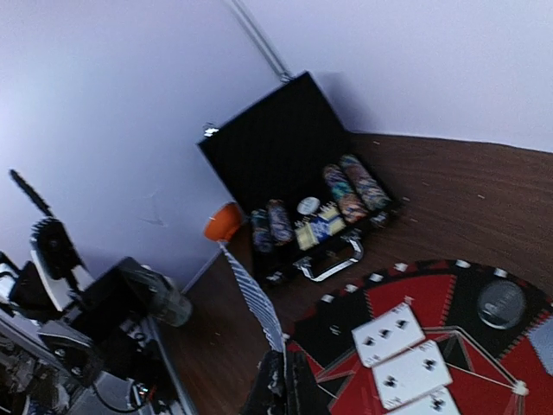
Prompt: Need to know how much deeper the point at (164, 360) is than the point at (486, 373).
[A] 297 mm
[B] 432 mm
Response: A

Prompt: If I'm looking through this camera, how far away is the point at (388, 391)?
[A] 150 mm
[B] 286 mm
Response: B

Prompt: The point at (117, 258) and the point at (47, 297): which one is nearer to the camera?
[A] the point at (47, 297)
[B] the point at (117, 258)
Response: A

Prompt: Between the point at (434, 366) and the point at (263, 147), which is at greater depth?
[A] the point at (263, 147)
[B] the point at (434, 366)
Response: A

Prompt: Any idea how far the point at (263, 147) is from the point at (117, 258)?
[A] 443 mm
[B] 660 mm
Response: A

